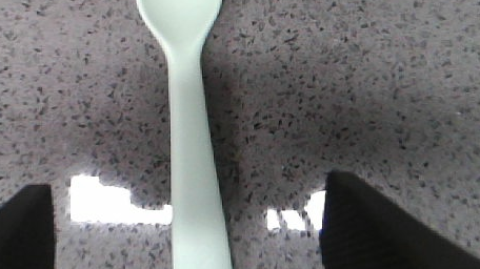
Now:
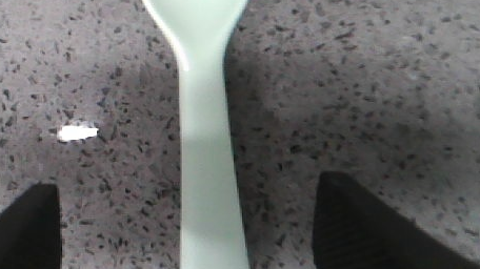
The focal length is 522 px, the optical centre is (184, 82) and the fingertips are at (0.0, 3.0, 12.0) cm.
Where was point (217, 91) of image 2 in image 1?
[197, 84]
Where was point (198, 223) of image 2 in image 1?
[184, 190]
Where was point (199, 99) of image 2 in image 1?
[183, 89]
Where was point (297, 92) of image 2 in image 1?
[257, 83]
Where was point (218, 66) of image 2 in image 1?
[197, 64]
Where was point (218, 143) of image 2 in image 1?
[199, 123]
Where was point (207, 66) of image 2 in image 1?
[189, 65]
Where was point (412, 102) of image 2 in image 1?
[342, 88]
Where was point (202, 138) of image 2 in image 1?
[186, 120]
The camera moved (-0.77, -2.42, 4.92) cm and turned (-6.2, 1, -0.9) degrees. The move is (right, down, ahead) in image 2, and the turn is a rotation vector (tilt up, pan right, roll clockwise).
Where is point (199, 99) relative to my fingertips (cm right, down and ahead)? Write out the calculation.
Match in image 1: (183, 89)
Lens distortion: small
Without the rotation = (183, 89) rotated by (6.2, -1, 0.9) degrees = (174, 32)
Shift in y = 32 - 99 = -67 px
Pixels from centre = 32 - 82 = -50 px
Depth = (focal length * move down - pixels from centre * move ahead) / shift = (522 * (-2.42) - (-50) * 4.92) / (-67) = (-1263.24 - (-246)) / (-67) = -1017.24 / (-67) = 15.2 cm
Right of the camera = (x - centre x) * depth / focal length = (199 - 184) * 15.2 / 522 = 0.4 cm
Down from the camera = (y - centre y) * depth / focal length = (99 - 82) * 15.2 / 522 = 0.5 cm
From the fingertips = (right, down, depth) - fingertips = (0.4, 0.5, 15.2) - (0.0, 3.0, 12.0) = (0.4, -2.5, 3.2) cm
Between the fingers? no
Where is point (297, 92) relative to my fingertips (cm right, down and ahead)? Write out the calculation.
Match in image 1: (257, 83)
Lens distortion: small
Without the rotation = (257, 83) rotated by (6.2, -1, 0.9) degrees = (249, 27)
Shift in y = 27 - 92 = -65 px
Pixels from centre = 27 - 82 = -55 px
Depth = (focal length * move down - pixels from centre * move ahead) / shift = (522 * (-2.42) - (-55) * 4.92) / (-65) = (-1263.24 - (-270.6)) / (-65) = -992.64 / (-65) = 15.3 cm
Right of the camera = (x - centre x) * depth / focal length = (297 - 184) * 15.3 / 522 = 3.3 cm
Down from the camera = (y - centre y) * depth / focal length = (92 - 82) * 15.3 / 522 = 0.3 cm
From the fingertips = (right, down, depth) - fingertips = (3.3, 0.3, 15.3) - (0.0, 3.0, 12.0) = (3.3, -2.7, 3.3) cm
Between the fingers? no
